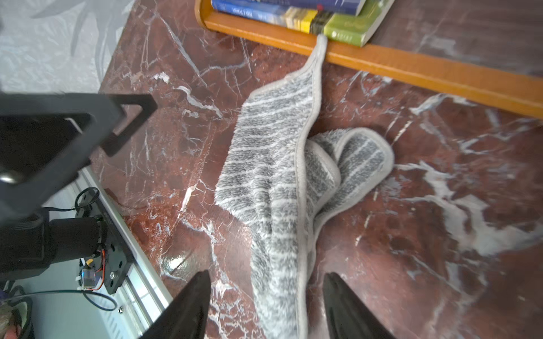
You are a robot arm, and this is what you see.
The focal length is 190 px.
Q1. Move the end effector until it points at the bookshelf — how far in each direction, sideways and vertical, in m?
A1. Shift it 0.128 meters right and 0.080 meters up.

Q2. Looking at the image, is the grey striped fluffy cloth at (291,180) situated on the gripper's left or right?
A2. Confirmed: right.

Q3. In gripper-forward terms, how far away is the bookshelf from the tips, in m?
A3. 0.082 meters more.

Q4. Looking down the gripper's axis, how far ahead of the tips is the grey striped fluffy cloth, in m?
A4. 0.075 meters forward.

